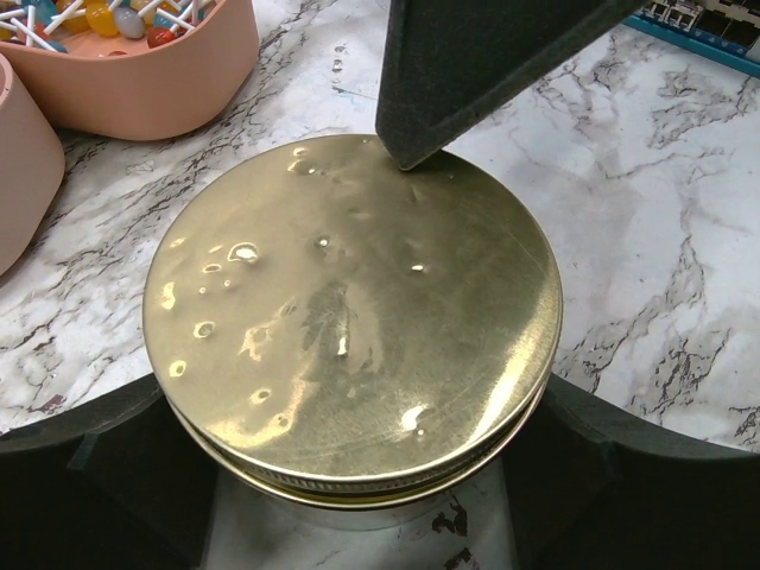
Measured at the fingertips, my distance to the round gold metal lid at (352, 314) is 6.5 cm.
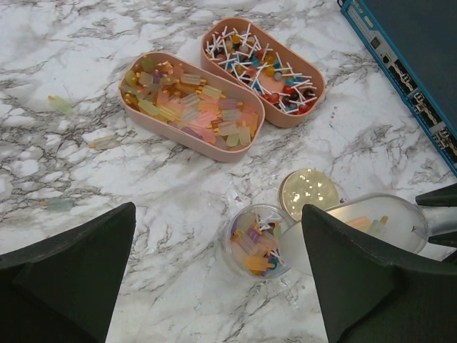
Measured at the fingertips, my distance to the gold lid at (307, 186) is 26.5 cm.
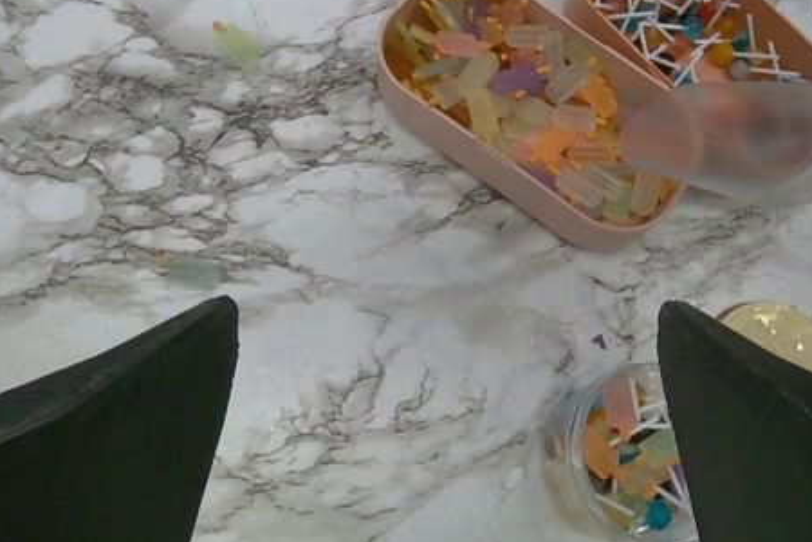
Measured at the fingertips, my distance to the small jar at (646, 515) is 25.3 cm.
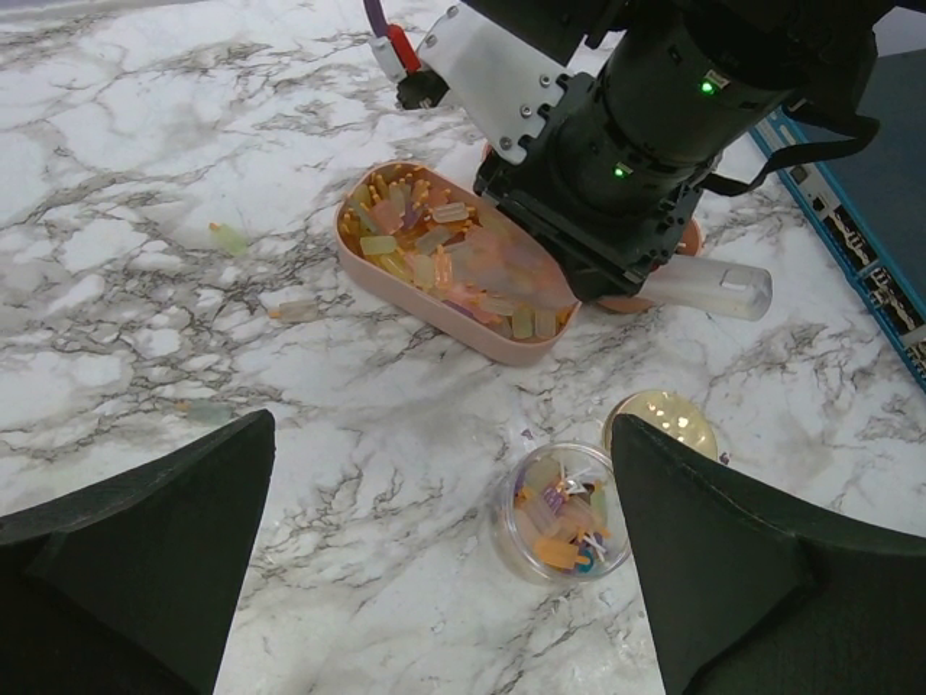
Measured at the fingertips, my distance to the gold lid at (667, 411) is 31.7 cm.
